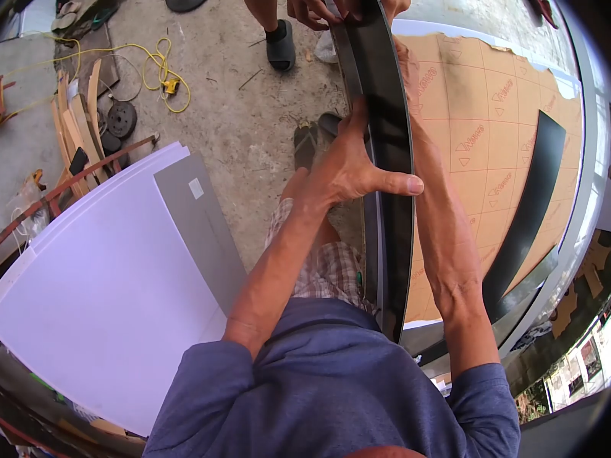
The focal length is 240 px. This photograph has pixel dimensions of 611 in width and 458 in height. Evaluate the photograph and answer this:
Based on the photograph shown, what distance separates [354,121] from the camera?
262 mm

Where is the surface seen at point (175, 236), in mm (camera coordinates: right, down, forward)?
(-581, 31, 938)

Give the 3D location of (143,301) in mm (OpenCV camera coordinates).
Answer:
(-660, 300, 763)

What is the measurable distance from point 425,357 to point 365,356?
0.541 metres

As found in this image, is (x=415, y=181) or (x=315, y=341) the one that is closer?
(x=415, y=181)

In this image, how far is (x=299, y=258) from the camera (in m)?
0.309

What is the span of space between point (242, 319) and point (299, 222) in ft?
0.555

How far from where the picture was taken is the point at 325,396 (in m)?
0.201

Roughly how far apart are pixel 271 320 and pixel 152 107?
1.259m

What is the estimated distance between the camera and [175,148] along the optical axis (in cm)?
99.7

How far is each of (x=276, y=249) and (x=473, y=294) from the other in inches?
10.55

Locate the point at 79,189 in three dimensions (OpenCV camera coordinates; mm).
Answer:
(-1079, -206, 724)

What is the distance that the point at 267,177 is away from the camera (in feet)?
3.857

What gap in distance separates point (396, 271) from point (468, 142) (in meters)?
0.368

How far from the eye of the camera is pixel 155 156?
34.67 inches

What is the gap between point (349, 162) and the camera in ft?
0.816

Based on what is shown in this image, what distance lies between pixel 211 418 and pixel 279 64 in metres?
1.128

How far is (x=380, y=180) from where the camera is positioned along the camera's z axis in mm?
231

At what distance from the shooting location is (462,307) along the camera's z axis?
0.239 meters
